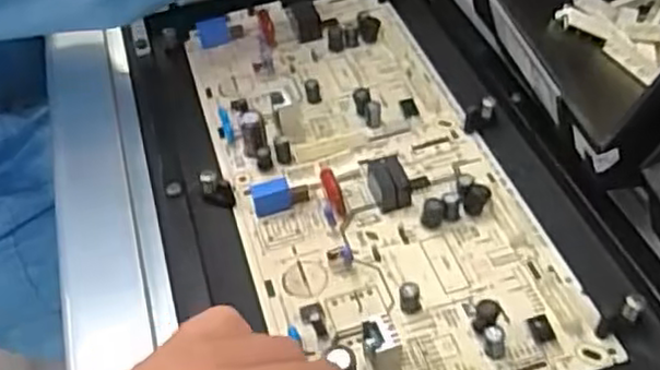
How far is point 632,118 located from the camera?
11.26 inches

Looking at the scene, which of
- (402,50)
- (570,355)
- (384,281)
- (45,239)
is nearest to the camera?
(570,355)

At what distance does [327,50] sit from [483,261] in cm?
17.6

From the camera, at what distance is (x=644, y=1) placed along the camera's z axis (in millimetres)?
424

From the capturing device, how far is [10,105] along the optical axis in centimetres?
67.4

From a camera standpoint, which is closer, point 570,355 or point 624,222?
point 570,355

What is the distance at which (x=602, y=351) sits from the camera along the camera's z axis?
292 mm

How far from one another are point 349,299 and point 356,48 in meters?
0.179

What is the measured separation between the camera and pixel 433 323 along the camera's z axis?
12.05 inches

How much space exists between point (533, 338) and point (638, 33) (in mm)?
184

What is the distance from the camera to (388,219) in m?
0.347

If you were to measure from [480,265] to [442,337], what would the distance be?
4.1 centimetres

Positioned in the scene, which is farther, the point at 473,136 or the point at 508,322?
the point at 473,136

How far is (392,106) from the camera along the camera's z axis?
0.399m

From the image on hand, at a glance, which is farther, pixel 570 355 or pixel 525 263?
pixel 525 263

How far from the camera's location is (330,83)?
41.6cm

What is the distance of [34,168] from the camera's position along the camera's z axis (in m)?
0.646

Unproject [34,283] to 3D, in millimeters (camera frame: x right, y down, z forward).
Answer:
(-258, 86, 634)

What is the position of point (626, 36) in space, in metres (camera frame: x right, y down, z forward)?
(0.151, -0.076, 0.385)

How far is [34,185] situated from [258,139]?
0.353 m

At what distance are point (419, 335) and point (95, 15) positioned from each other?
0.258 m

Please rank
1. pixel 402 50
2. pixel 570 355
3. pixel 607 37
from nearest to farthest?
pixel 570 355 < pixel 607 37 < pixel 402 50

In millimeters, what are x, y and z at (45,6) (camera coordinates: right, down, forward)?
(-155, -97, 400)
